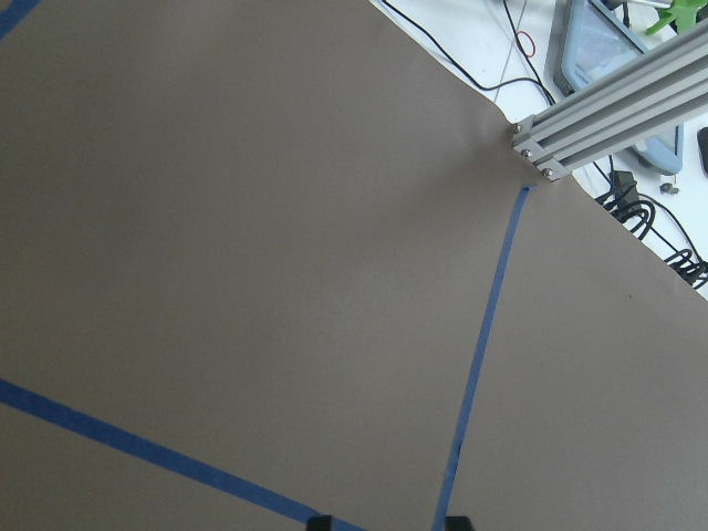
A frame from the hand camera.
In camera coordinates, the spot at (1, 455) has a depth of 25 cm.
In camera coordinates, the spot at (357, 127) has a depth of 41 cm.
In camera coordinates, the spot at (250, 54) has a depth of 38 cm.
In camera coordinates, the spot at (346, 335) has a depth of 36 cm.
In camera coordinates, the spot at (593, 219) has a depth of 56 cm.
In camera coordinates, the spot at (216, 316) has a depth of 32 cm.
